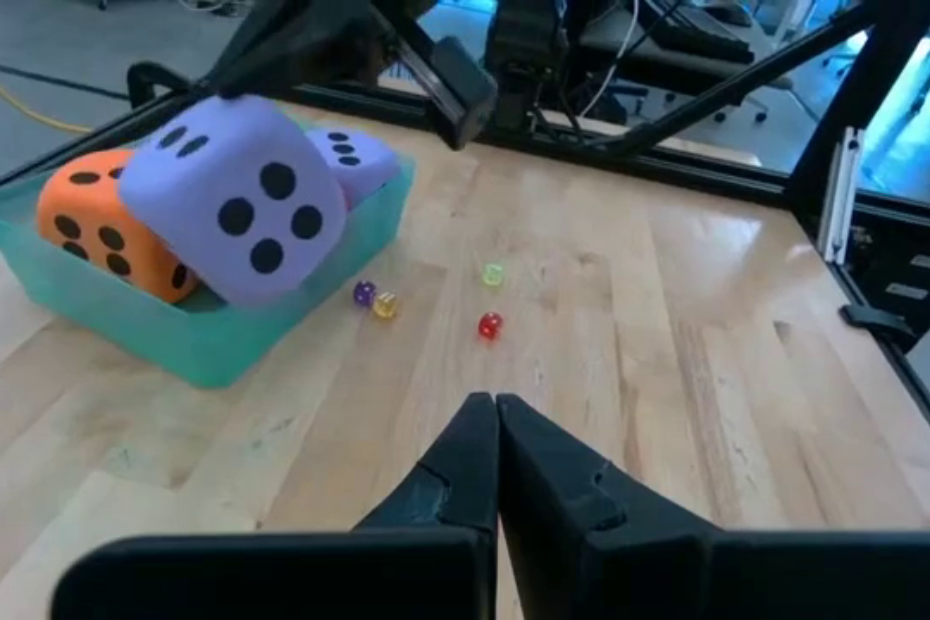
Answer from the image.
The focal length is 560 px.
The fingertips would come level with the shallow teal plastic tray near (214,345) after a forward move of 19.0 cm.
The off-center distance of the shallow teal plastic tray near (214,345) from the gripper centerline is 13.8 cm left.
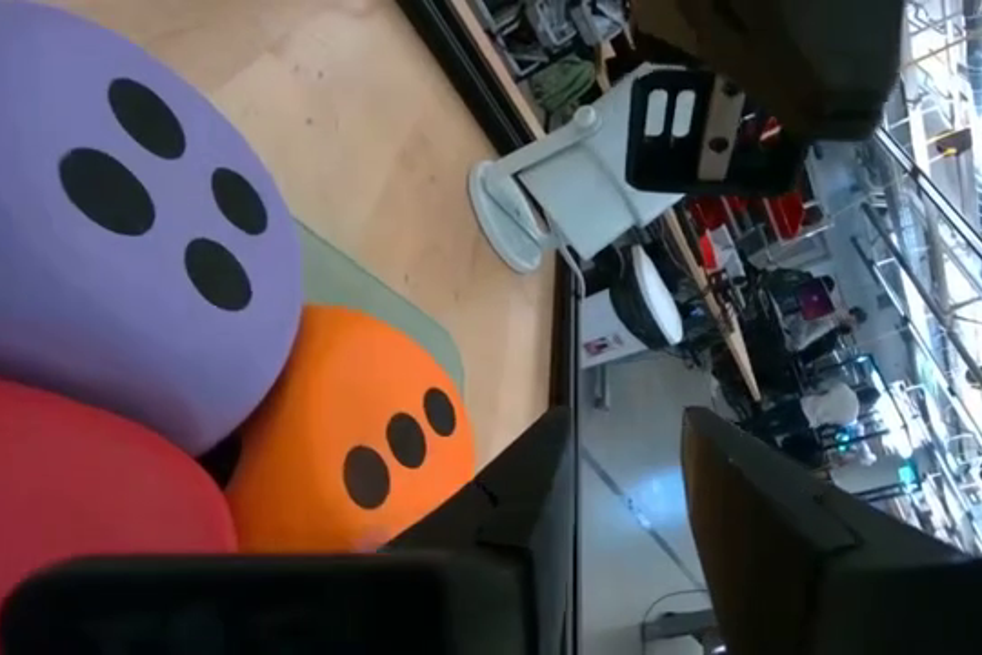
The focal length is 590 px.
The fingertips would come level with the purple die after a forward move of 1.6 cm.
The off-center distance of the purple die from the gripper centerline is 9.4 cm left.
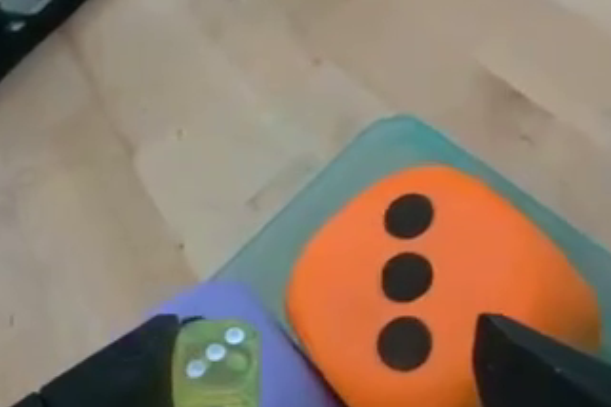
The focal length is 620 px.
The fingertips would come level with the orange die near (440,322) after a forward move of 6.3 cm.
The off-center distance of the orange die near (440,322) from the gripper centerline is 4.0 cm right.
